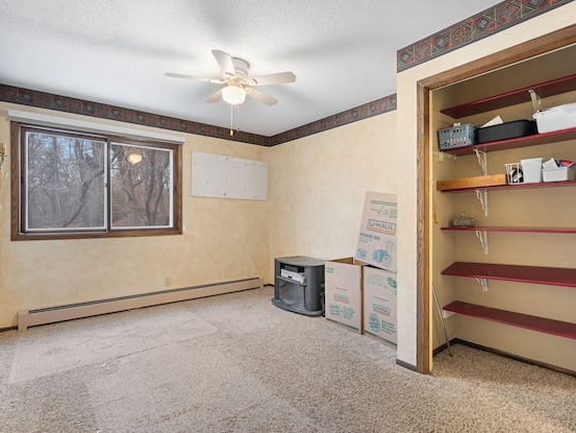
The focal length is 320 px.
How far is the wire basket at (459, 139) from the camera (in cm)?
258.6
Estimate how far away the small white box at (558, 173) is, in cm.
211.9
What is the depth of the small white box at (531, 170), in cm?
221.7
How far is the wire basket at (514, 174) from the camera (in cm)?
232.4
